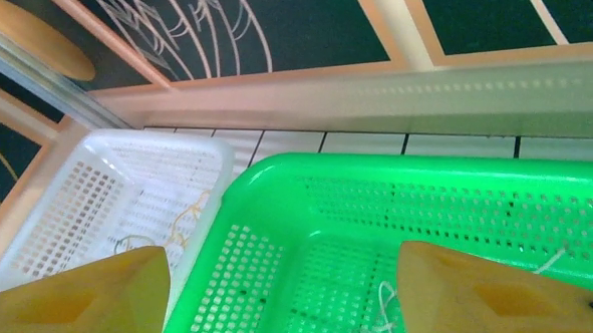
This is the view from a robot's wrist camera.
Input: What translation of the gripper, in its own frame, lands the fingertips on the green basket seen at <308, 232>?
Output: Right 1.3 in, down 8.0 in and forward 9.2 in.
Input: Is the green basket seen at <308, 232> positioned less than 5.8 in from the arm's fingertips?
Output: No.
